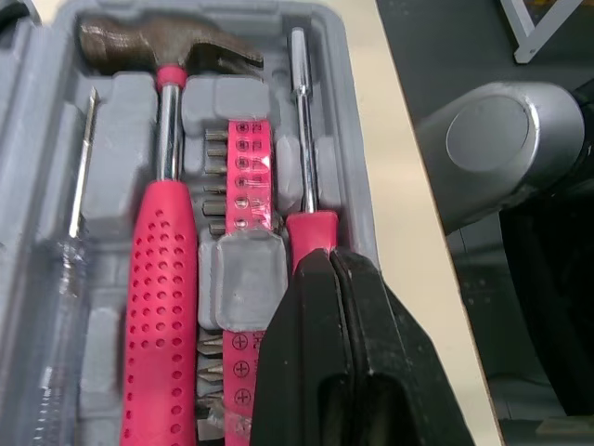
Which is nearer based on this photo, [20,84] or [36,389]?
[36,389]

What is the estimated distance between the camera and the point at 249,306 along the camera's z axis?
112 mm

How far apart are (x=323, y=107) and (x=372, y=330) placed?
111 millimetres

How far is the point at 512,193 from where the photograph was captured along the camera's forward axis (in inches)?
9.88

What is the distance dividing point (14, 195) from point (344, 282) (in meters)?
0.109

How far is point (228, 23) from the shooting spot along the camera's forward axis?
0.157 meters

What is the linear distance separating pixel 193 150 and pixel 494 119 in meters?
0.210

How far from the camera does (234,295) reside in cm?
11.3

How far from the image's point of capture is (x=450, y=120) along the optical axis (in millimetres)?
273

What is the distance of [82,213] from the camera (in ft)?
0.391

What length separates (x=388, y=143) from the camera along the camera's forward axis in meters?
0.160

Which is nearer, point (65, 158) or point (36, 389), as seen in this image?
point (36, 389)

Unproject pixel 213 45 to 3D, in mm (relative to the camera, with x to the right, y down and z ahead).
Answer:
(-36, -73, 149)

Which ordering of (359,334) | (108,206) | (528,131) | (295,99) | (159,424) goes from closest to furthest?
(359,334) < (159,424) < (108,206) < (295,99) < (528,131)

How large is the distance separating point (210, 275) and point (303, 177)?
0.049 metres

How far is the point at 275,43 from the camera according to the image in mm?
163

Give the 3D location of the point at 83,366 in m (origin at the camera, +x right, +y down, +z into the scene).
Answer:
(-0.065, 0.043, 0.109)

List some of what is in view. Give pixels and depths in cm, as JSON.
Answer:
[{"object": "pink-handled screwdriver", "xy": [303, 138], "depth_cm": 14.2}]
